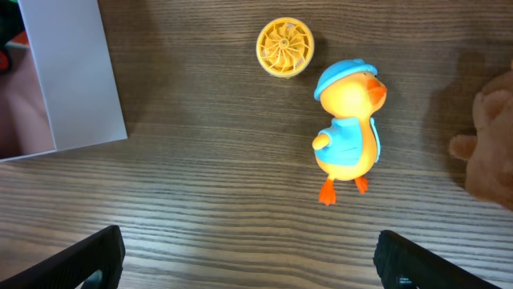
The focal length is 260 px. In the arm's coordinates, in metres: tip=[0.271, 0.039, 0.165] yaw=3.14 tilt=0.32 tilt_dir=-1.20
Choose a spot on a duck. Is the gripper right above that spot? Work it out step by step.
Duck: pixel (349, 93)
Going straight down, the gripper lands at: (275, 154)
Gap right in the image ≈ 0.060 m
Gap up in the image ≈ 0.060 m
Image right, in the arm's axes = (cos(yaw), sin(yaw)) = (cos(3.14), sin(3.14)) = (-1.000, 0.002)
Image up, in the arm's axes = (-sin(yaw), cos(yaw)) = (-0.002, -1.000)
Move = gap right × image right + gap up × image up = 0.060 × (-1.000, 0.002) + 0.060 × (-0.002, -1.000) = (-0.060, -0.060) m
Goal = tip + move = (0.271, 0.039) + (-0.060, -0.060) = (0.211, -0.021) m
Distance to move = √((-0.060)² + (-0.060)²) = 0.085 m
Lined up (within 0.02 m)? 0.085 ≥ 0.02, so no
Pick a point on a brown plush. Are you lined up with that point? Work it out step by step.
Brown plush: pixel (485, 148)
Going straight down, the gripper lands at: (275, 154)
Gap right in the image ≈ 0.170 m
Gap up in the image ≈ 0.016 m
Image right, in the arm's axes = (cos(yaw), sin(yaw)) = (cos(3.14), sin(3.14)) = (-1.000, 0.002)
Image up, in the arm's axes = (-sin(yaw), cos(yaw)) = (-0.002, -1.000)
Move = gap right × image right + gap up × image up = 0.170 × (-1.000, 0.002) + 0.016 × (-0.002, -1.000) = (-0.170, -0.016) m
Goal = tip + move = (0.271, 0.039) + (-0.170, -0.016) = (0.101, 0.023) m
Distance to move = √((-0.170)² + (-0.016)²) = 0.171 m
Lined up (within 0.02 m)? 0.171 ≥ 0.02, so no
